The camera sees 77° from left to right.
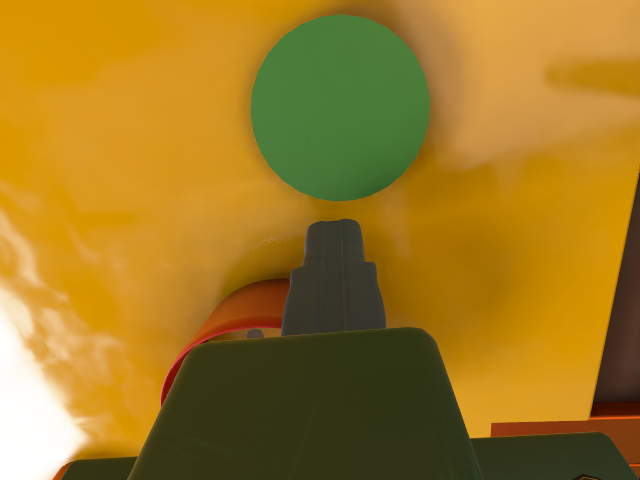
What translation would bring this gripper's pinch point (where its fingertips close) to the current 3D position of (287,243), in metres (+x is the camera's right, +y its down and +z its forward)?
(-0.022, 0.002, 0.025)

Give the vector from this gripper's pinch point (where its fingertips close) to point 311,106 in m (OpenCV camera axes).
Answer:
(-0.009, -0.051, -0.010)

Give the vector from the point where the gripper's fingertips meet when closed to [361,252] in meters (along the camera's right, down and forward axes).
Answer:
(0.008, 0.005, -0.030)

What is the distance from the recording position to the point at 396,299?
202 millimetres

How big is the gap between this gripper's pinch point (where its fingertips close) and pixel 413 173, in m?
0.045

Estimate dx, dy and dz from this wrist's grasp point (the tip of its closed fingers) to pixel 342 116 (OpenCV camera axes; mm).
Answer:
(3, -48, -10)

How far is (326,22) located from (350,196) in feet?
0.217

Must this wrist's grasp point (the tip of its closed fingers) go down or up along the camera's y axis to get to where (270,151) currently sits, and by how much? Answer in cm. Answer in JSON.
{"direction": "up", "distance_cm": 3.6}

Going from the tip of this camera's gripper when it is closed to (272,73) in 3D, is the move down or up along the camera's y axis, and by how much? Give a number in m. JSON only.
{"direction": "up", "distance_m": 0.063}

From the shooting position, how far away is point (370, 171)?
0.167 meters

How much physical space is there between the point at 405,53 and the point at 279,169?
65mm

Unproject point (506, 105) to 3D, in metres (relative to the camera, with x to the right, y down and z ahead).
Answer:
(0.075, -0.054, 0.162)

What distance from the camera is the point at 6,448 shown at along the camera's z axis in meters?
0.270

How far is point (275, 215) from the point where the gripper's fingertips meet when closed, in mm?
35

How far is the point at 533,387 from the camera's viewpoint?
0.218m

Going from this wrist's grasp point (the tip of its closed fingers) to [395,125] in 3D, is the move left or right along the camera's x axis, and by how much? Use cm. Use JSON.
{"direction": "right", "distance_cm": 2.3}

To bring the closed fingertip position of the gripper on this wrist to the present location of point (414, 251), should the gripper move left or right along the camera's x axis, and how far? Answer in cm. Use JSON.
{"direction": "right", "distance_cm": 3.8}

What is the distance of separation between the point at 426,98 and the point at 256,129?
0.221ft

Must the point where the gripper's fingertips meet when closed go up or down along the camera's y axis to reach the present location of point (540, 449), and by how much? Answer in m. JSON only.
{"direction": "down", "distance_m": 0.030}

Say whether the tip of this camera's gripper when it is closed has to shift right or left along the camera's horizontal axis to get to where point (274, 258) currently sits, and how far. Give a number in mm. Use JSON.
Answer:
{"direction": "left", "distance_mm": 28}
